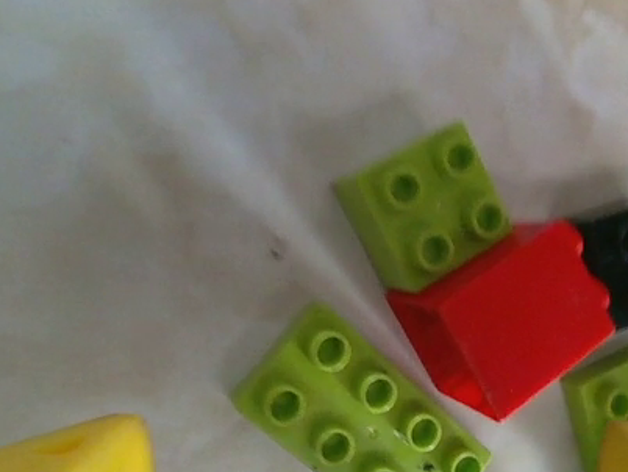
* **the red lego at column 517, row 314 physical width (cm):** 3
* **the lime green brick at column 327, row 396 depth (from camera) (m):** 0.15
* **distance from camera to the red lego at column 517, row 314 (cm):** 14
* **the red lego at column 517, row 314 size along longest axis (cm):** 5
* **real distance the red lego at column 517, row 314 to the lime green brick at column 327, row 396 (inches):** 2
